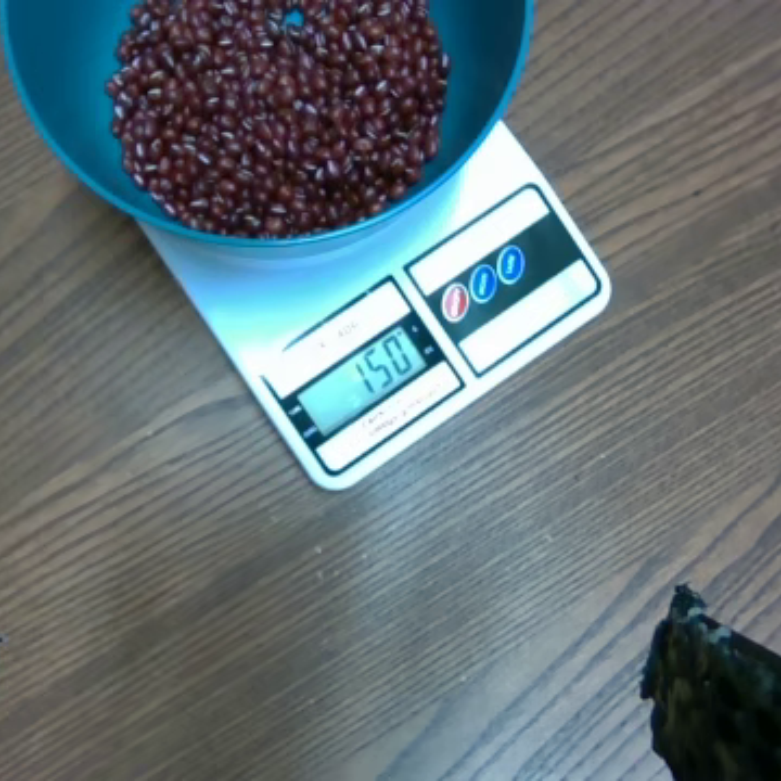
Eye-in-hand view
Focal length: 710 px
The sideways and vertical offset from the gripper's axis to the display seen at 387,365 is 3 centimetres to the right and 5 centimetres down.
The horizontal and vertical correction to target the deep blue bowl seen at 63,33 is 9 centimetres to the left and 8 centimetres up.
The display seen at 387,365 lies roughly 20 centimetres from the fingertips.
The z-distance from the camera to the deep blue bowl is 25 centimetres.
